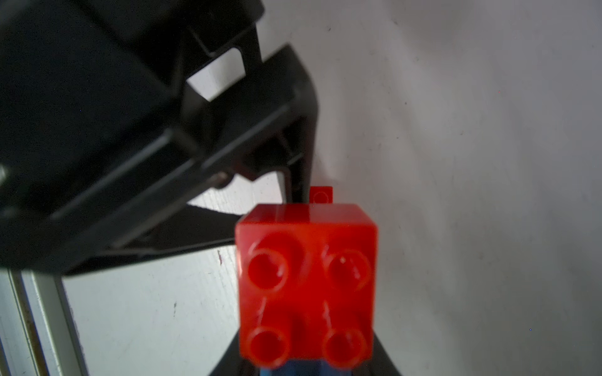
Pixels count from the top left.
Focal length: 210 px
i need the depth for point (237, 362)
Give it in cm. 6.1
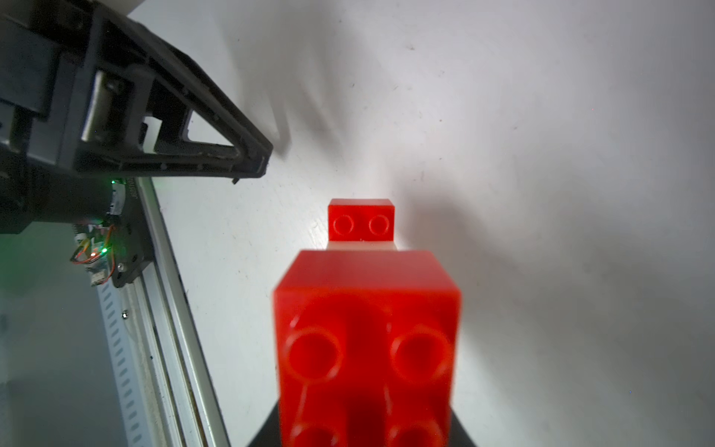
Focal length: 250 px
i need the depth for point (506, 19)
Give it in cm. 14.5
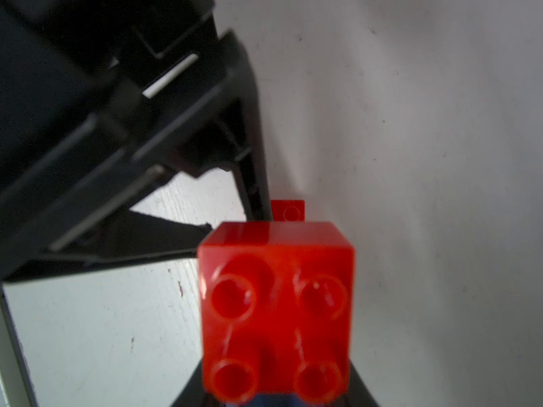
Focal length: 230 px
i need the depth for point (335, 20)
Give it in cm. 14.2
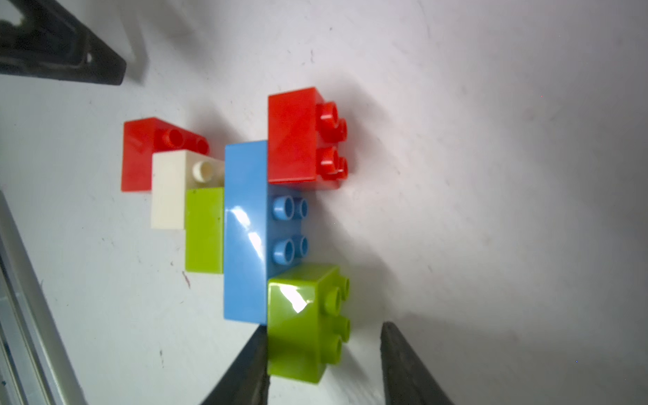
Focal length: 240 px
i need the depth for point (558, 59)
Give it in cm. 8.7
